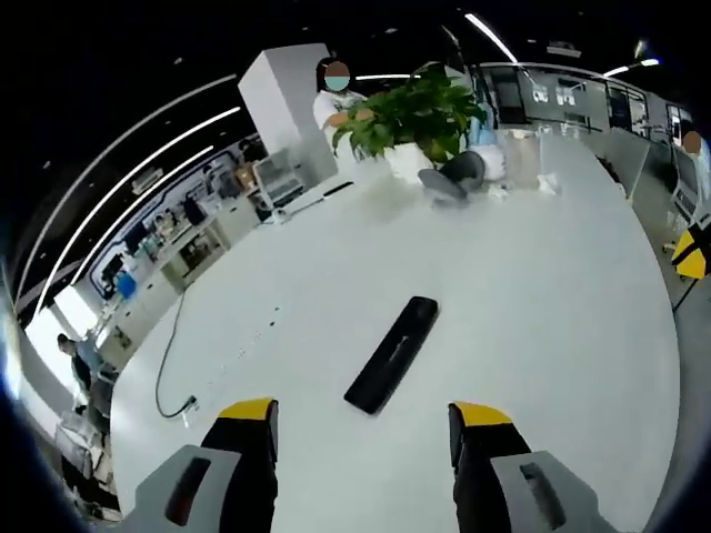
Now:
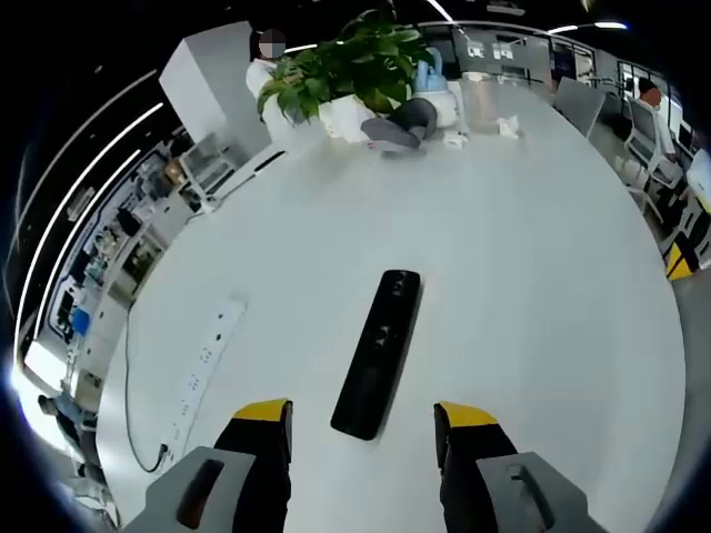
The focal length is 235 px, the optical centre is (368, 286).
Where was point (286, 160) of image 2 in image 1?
[352, 191]
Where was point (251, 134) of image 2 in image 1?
[323, 157]
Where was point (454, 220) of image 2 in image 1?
[478, 264]
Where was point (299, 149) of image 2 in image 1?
[365, 183]
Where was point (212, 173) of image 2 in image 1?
[282, 186]
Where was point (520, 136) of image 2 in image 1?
[558, 192]
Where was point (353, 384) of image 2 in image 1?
[370, 371]
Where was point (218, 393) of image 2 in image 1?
[259, 365]
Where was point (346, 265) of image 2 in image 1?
[386, 288]
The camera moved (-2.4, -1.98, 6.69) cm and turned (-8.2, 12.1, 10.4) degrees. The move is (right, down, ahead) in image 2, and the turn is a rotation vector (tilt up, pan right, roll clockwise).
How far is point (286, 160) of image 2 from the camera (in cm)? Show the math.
Match in image 1: (352, 191)
Lens distortion: too large to triangulate
Depth by eye ≈ 57.3 cm
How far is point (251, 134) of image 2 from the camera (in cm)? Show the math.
Match in image 1: (323, 157)
Lens distortion: too large to triangulate
Depth by eye ≈ 202.1 cm
